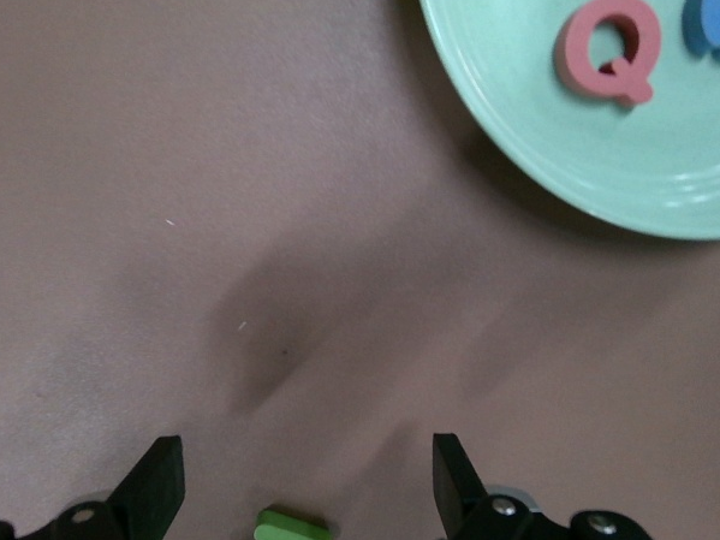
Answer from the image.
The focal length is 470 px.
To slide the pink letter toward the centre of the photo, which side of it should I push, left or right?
right
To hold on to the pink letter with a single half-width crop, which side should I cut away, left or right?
left
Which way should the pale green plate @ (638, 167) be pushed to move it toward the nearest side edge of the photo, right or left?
right
